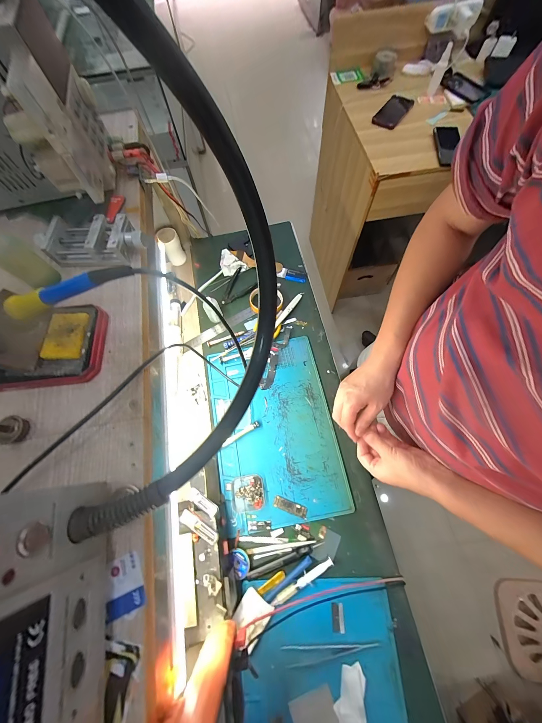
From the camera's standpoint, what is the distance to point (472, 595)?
99.4 cm

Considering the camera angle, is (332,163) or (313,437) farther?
(332,163)

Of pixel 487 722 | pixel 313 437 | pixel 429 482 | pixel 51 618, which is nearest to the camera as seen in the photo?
pixel 51 618

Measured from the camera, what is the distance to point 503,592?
96.8 cm

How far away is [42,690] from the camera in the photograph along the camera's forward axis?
135 millimetres

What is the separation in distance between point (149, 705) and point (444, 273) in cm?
53.8

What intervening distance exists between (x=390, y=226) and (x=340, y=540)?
5.003 ft

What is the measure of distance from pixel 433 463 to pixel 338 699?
0.399 meters

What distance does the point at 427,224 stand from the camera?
0.353m

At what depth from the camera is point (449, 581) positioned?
3.351 ft

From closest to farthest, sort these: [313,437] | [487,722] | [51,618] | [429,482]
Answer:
[51,618]
[429,482]
[313,437]
[487,722]

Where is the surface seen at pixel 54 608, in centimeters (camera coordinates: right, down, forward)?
(-13.0, 14.9, 15.1)

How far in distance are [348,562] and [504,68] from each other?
1638 mm

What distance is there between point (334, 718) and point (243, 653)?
24.4 centimetres

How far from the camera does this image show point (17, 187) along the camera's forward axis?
345 millimetres

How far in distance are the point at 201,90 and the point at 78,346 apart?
10.03 inches

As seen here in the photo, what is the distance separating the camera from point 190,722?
0.186 metres

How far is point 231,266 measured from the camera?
2.218ft

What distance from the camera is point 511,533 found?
284 millimetres

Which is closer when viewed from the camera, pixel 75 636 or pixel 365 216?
pixel 75 636

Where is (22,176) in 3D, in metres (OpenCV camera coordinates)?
(-0.333, -0.248, 0.336)

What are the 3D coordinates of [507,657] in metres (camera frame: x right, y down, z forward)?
(0.867, 1.082, 0.918)

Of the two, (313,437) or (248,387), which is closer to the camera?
(248,387)
